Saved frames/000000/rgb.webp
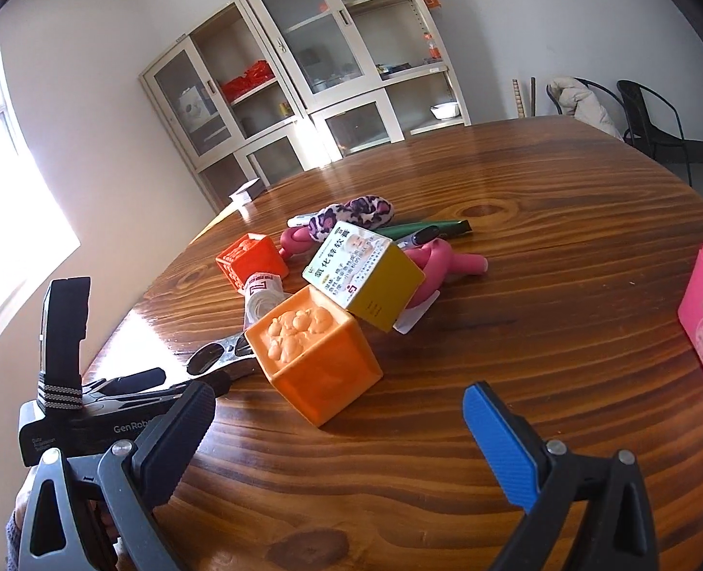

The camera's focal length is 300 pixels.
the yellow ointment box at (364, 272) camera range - 6.3 inches
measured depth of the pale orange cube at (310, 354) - 5.7 inches
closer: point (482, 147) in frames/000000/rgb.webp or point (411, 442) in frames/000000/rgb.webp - Point (411, 442) in frames/000000/rgb.webp
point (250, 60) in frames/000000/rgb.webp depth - 57.7 inches
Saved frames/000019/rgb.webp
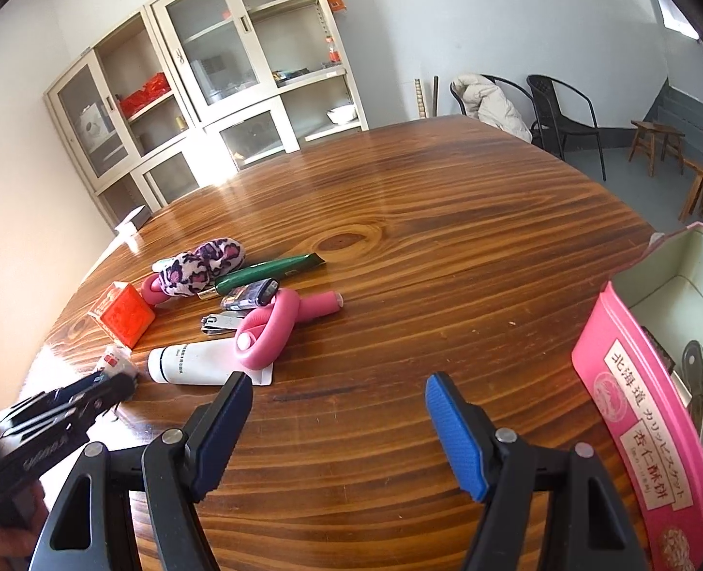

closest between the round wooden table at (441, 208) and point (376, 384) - Point (376, 384)
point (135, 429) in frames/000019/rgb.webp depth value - 6.9 inches
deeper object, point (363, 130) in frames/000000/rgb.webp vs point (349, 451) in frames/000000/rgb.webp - Point (363, 130) in frames/000000/rgb.webp
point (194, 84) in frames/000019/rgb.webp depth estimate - 43.4 inches
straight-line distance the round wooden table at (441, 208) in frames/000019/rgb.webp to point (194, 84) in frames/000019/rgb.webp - 60.1 inches
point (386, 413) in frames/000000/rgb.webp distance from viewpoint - 6.2 inches
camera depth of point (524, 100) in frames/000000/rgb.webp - 56.7 inches
